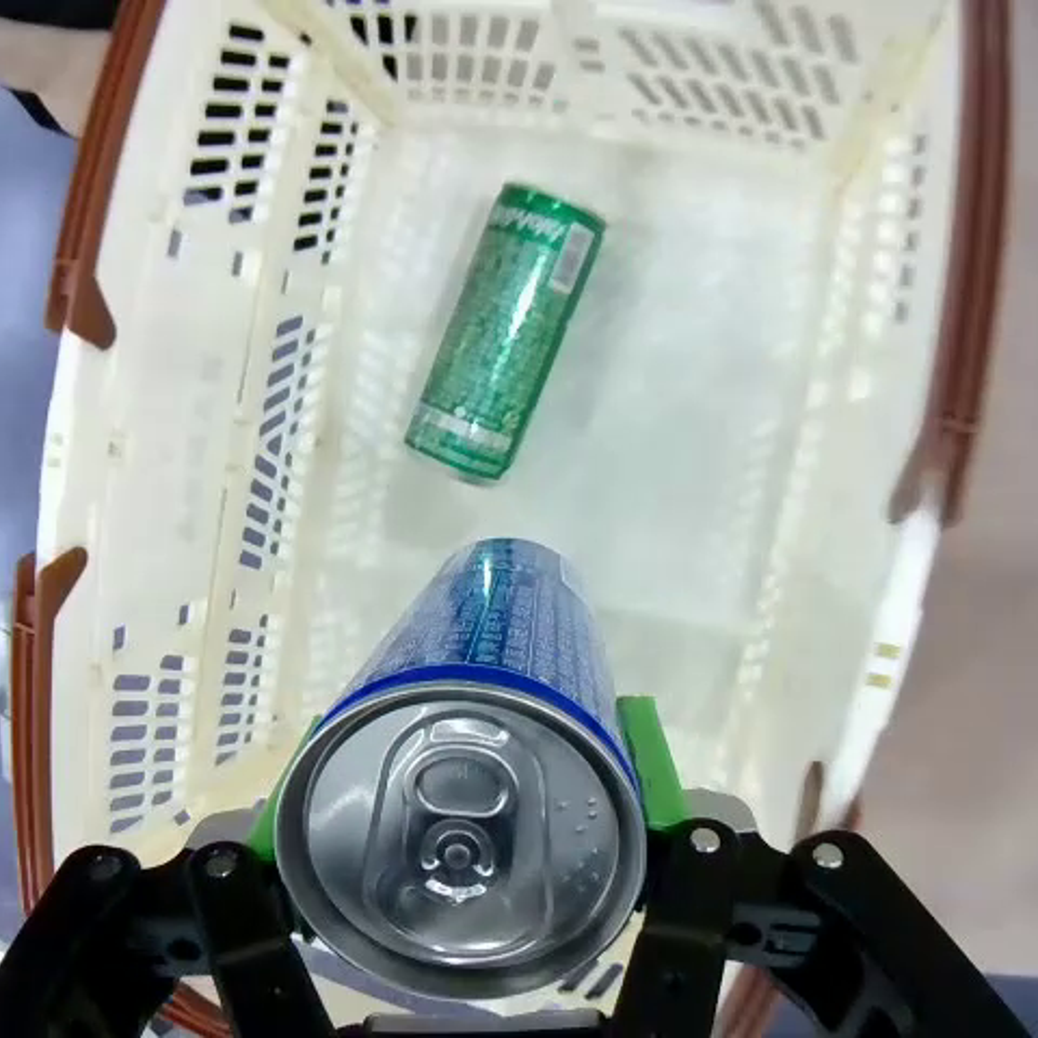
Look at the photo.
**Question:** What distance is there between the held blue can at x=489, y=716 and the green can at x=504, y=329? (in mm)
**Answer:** approx. 247 millimeters

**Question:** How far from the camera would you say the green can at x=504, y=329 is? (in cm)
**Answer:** approx. 32.8 centimeters

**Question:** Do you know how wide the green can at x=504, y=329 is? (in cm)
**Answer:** approx. 4.9 centimeters

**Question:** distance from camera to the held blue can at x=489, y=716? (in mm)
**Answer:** approx. 108 millimeters

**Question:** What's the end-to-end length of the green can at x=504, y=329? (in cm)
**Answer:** approx. 12.8 centimeters

